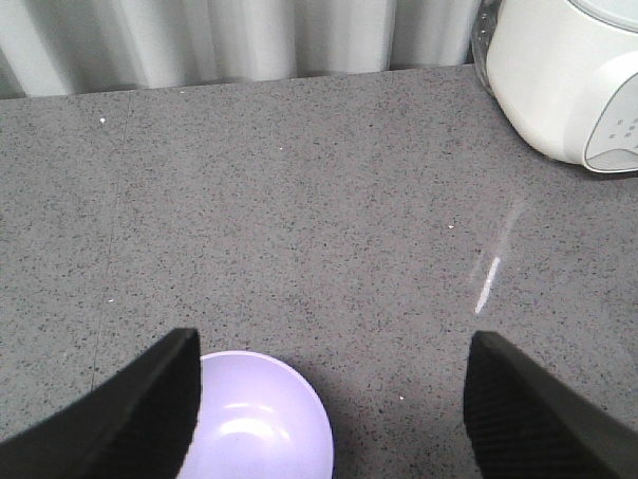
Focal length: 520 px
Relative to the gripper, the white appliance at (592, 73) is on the right.
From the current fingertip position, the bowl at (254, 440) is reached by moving 57 mm left, 195 mm down and 193 mm forward.
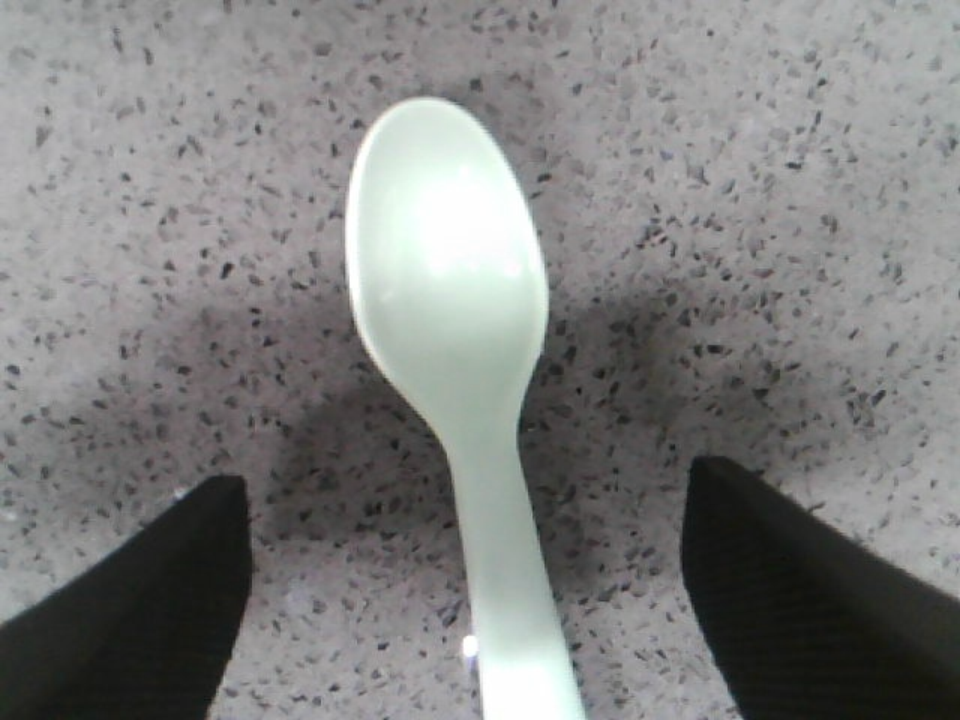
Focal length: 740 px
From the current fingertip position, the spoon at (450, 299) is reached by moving 2 mm left, 29 mm up and 22 mm forward.
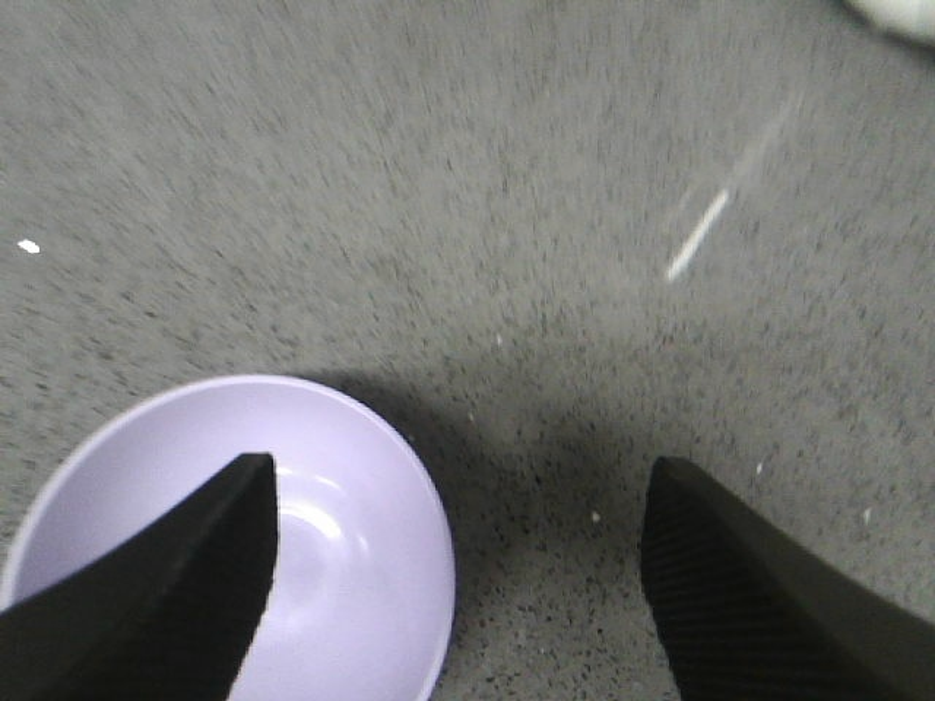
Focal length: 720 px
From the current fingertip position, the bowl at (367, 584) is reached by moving 35 mm left, 109 mm down and 109 mm forward.
